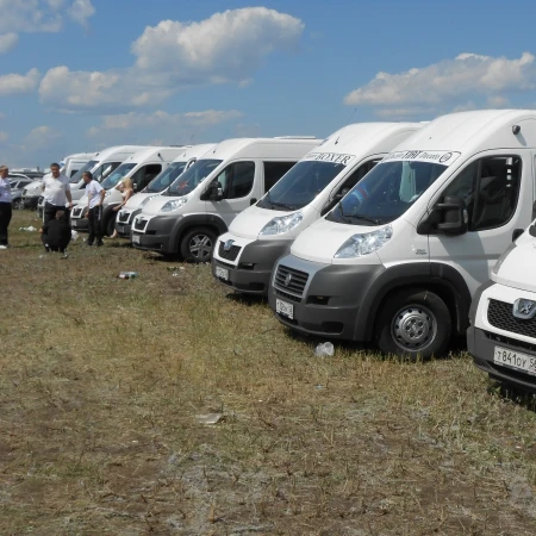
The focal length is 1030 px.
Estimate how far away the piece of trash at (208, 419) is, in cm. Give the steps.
Endpoints: (195, 417), (223, 417)
Physical size ≈ 20.3 cm
Size in the image = 223 - 195 = 28 px
Depth = focal length * physical size / size in the image = 1030 * 20.3 / 28 = 746.8 cm
